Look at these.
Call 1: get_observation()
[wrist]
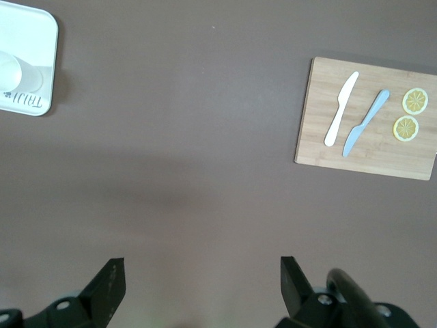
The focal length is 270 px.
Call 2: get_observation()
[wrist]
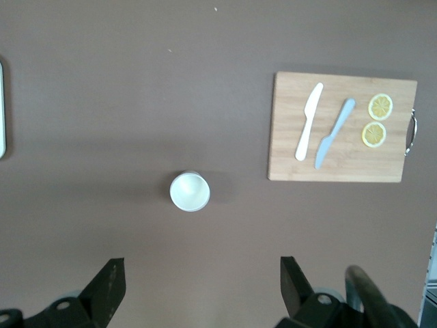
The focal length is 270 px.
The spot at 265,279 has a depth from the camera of 66.5 centimeters.
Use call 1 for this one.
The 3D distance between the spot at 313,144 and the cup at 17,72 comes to 64.8 centimeters.
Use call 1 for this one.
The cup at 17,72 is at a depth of 53.1 centimeters.
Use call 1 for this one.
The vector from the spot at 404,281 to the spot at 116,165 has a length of 78.2 centimeters.
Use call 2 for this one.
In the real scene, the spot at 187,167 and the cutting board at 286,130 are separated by 23.8 centimeters, point to point.
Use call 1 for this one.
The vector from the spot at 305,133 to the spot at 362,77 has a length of 17.8 centimeters.
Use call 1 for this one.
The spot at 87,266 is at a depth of 64.5 centimeters.
